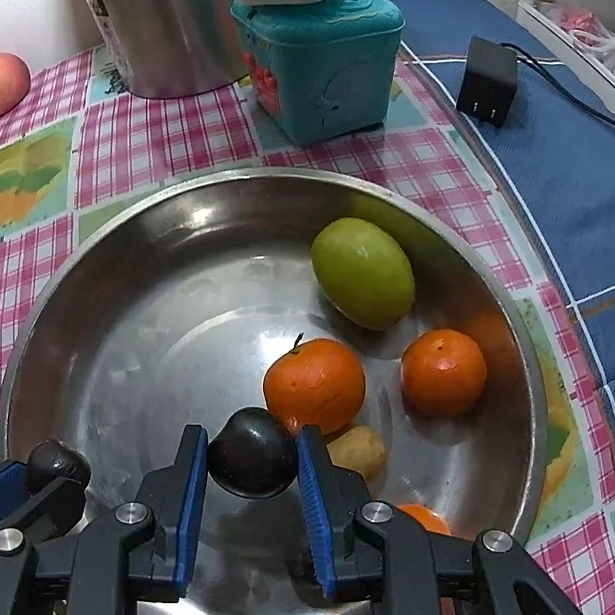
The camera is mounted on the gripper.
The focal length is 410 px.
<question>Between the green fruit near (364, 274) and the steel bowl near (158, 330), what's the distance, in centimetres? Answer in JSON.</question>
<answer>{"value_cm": 10.1}</answer>
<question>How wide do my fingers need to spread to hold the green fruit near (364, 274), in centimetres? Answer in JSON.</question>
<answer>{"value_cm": 4.9}</answer>
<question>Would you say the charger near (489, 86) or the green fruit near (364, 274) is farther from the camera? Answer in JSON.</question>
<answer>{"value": "charger"}</answer>
